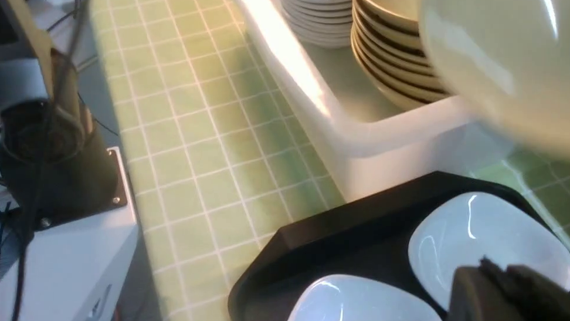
The distance separating the surface at column 376, row 143 and the surface at column 388, row 58 is roughly 4 inches.
Comparing the surface at column 376, row 143 with the surface at column 431, row 212, the object at greater depth is the surface at column 431, row 212.
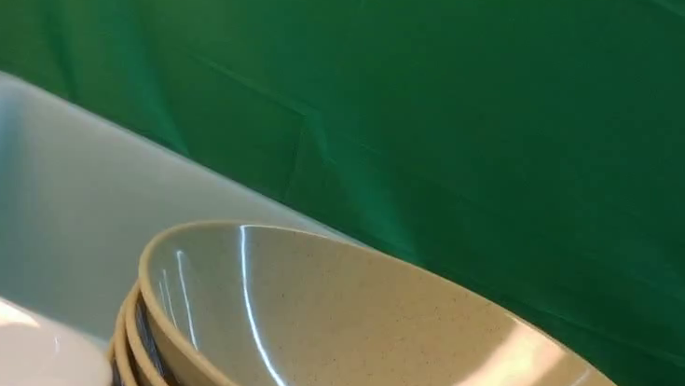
The distance separating the surface at column 575, row 377 and the surface at column 268, row 111 is roughly 14 inches.
Comparing the surface at column 575, row 377 with the surface at column 124, row 335, the object at greater depth is the surface at column 575, row 377.
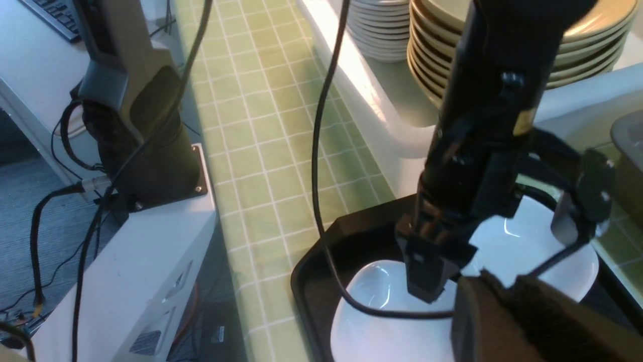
The distance separating the surface at column 51, row 186 and the surface at column 9, row 264 is roughly 11 inches.
Comparing the surface at column 620, row 211 with the surface at column 9, row 264, the object at greater depth is the surface at column 9, row 264.
